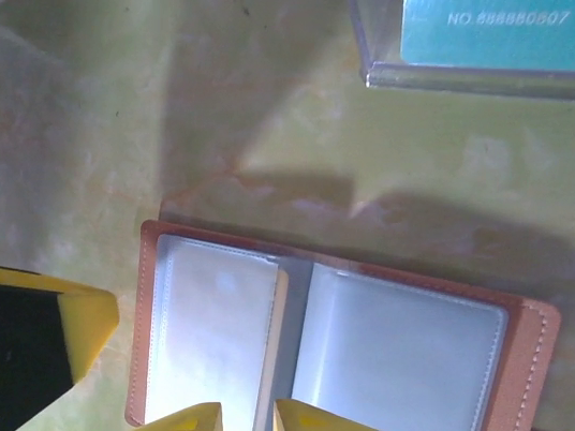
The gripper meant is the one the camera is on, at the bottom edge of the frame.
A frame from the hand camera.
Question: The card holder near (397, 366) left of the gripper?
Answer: No

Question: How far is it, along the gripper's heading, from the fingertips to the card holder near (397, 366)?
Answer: 39 mm

